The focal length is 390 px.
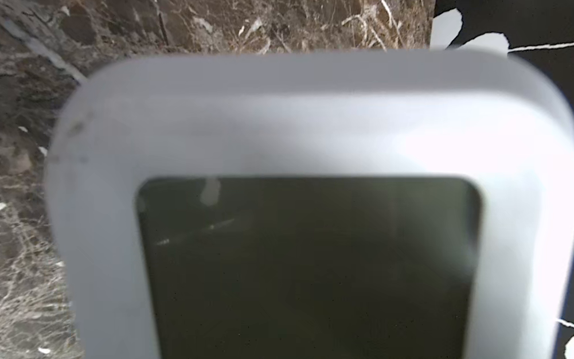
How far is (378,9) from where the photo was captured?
459mm

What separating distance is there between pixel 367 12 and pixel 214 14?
0.231 m

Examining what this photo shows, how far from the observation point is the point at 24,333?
0.189 metres

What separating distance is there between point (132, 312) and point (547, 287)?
0.058 m

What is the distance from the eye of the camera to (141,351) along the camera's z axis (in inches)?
2.31

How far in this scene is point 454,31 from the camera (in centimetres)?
67.4

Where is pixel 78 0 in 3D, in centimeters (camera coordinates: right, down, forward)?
(-10.3, -8.3, 20.0)

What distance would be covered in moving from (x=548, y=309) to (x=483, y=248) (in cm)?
1.3

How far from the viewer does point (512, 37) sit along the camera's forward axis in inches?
24.11

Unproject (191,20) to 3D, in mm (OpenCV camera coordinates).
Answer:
(-60, -94, 253)

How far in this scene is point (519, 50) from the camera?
0.604 metres

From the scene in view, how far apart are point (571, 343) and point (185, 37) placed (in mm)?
607

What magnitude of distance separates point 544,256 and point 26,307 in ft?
0.715

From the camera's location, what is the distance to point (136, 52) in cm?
22.6

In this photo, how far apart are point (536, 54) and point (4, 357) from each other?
708mm

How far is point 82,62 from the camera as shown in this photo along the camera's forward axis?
0.667 ft

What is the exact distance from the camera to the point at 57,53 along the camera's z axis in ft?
0.635

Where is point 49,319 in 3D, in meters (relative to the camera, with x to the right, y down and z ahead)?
(-0.119, 0.066, 0.198)
